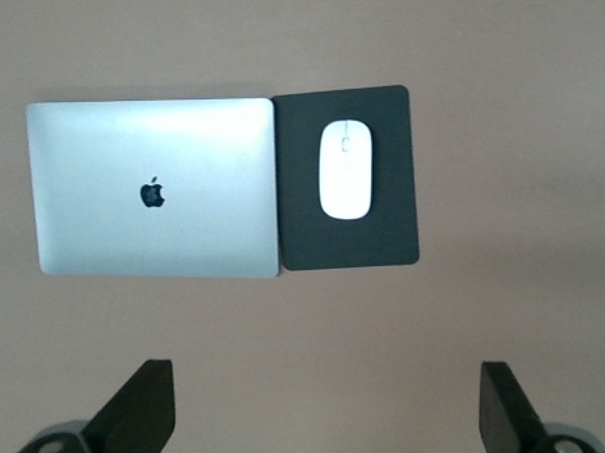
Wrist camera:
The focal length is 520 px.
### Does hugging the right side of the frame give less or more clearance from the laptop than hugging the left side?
more

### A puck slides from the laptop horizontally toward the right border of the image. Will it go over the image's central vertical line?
yes

